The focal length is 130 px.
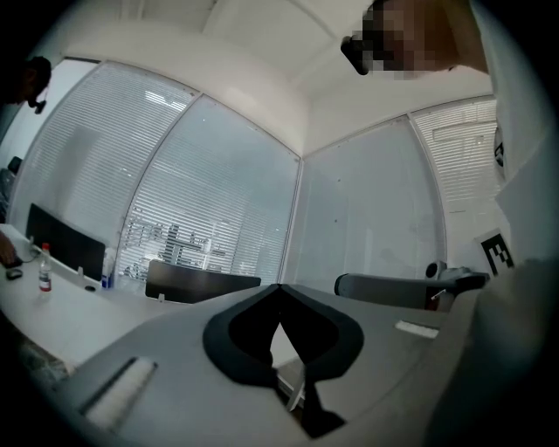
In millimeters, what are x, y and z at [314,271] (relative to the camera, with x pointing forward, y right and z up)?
(922, 256, -370)

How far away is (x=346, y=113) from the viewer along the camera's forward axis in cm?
104.7

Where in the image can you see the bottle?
(43, 270)

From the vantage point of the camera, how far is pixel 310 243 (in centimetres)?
102.1

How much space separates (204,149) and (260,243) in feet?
2.667

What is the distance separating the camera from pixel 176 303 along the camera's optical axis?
61.3 centimetres

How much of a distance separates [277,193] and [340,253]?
2.328ft

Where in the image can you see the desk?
[60,314]

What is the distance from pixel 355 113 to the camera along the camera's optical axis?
3.136ft

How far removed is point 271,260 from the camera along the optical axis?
107.5cm

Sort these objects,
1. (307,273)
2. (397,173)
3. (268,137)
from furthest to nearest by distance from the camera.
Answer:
(268,137) → (307,273) → (397,173)

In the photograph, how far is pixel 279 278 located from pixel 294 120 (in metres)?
1.772

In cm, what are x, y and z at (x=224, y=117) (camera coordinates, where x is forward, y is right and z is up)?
(86.8, -45.3, 86.2)

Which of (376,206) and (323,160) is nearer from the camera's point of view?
(376,206)

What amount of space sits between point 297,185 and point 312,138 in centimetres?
62.4

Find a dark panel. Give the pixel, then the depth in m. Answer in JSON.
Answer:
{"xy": [202, 283], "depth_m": 0.730}

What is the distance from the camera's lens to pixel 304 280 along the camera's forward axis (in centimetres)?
96.0

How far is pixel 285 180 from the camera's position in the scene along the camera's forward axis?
3.970ft

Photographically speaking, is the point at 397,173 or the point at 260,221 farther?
the point at 260,221

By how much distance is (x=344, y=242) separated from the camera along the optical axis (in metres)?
0.816
